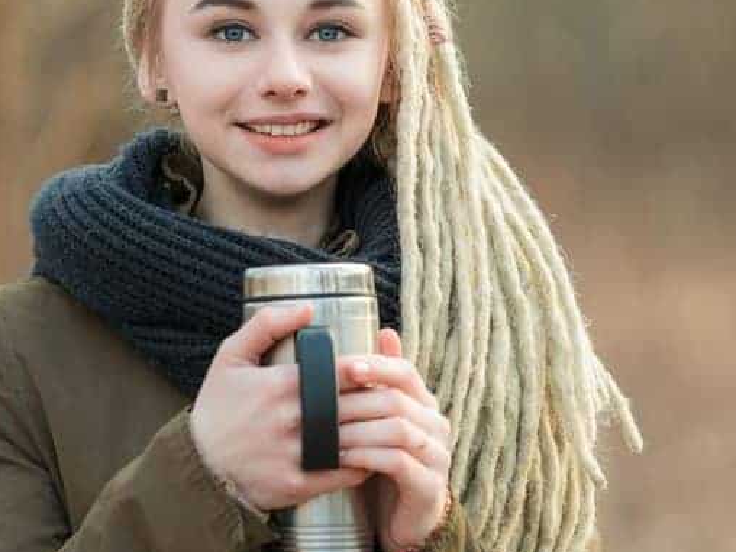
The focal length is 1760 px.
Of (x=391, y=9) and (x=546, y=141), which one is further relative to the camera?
(x=546, y=141)

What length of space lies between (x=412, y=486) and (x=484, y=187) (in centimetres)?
54

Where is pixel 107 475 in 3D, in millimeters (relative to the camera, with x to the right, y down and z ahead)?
(-302, 232, 2037)

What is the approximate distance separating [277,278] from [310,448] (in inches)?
7.7

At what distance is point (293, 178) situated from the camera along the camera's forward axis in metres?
2.11

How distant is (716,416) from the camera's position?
11.1 m

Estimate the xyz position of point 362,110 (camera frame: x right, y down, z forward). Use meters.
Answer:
(-0.01, -0.20, 2.13)

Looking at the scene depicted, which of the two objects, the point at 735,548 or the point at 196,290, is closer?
the point at 196,290

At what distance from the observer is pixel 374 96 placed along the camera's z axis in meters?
2.14

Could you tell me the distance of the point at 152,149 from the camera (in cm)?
229

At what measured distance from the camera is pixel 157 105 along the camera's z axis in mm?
2305

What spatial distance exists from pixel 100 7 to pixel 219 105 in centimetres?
1054

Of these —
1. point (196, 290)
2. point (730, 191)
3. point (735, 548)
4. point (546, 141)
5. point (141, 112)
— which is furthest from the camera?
point (546, 141)

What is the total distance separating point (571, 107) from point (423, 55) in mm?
22633

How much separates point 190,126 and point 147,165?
145 mm

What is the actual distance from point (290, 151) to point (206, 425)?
0.43 m

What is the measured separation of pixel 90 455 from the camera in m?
2.04

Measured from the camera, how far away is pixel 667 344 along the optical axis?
13.5m

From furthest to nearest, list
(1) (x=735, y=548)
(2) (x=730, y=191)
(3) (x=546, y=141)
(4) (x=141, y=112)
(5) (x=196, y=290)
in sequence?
(3) (x=546, y=141) > (2) (x=730, y=191) > (1) (x=735, y=548) > (4) (x=141, y=112) > (5) (x=196, y=290)

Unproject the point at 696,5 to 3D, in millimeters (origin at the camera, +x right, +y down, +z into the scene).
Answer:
(3731, -3082, 20084)

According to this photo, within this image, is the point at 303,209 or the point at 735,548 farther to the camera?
the point at 735,548

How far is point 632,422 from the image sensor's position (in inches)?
88.3

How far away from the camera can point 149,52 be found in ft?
7.42
